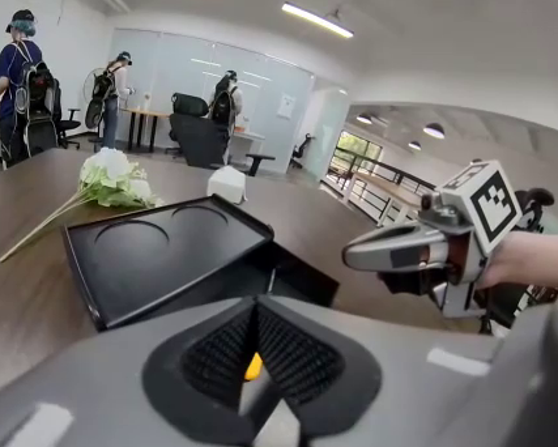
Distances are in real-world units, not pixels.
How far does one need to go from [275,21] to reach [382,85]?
237.5cm

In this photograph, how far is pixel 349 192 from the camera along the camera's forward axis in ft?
8.903

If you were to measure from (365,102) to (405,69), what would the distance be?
3.621 ft

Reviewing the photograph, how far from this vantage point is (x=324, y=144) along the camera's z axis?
453.2cm

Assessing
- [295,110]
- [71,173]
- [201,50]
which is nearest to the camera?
[71,173]

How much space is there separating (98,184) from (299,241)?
437 millimetres

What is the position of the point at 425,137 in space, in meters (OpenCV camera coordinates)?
(3.199, -1.731, 3.595)

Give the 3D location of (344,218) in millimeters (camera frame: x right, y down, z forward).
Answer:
(231, -14, 695)

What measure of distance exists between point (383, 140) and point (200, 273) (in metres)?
5.430

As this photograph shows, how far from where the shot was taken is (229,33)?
255.1 centimetres

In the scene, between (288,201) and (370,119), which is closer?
(288,201)

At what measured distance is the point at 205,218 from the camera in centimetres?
27.6

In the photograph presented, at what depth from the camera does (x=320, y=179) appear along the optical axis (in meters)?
4.776

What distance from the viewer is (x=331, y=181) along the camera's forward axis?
4.670 m

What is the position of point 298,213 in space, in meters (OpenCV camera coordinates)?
(0.060, -0.030, 0.606)

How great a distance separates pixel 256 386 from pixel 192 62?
421.6cm

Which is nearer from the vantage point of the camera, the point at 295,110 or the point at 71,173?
the point at 71,173

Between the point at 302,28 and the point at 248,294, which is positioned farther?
the point at 302,28

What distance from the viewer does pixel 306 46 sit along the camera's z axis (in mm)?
3002

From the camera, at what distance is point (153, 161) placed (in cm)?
59.4

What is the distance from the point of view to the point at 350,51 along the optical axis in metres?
3.211

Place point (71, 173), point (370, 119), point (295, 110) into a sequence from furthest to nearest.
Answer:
point (370, 119)
point (295, 110)
point (71, 173)

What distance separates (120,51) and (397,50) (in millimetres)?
5173
